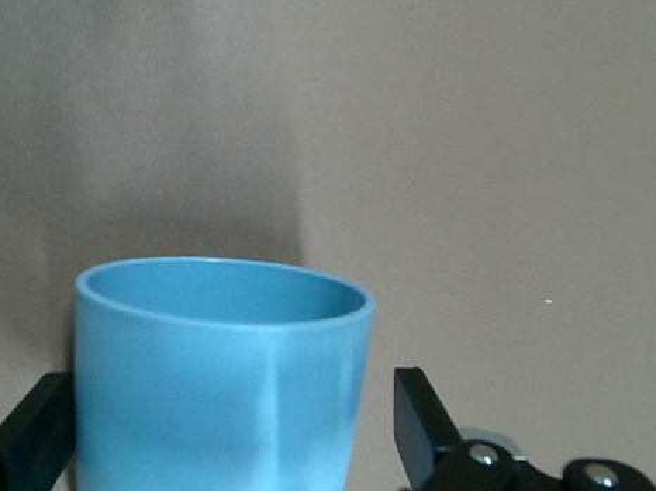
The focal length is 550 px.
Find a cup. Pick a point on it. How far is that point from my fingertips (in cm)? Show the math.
Where the fingertips would meet: pixel (237, 400), depth ≈ 16.4 cm
Cup: pixel (221, 365), depth ≈ 12.0 cm
Forward = object depth − fingertip depth = 12.0 − 16.4 = -4.4 cm
Right of the fingertips ≈ -0.1 cm
Down from the fingertips ≈ -2.4 cm
Total distance = √(forward² + right² + down²) = √((-4.4)² + (-0.1)² + (-2.4)²) = 5.0 cm
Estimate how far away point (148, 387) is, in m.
0.123
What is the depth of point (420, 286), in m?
0.216
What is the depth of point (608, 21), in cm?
24.5
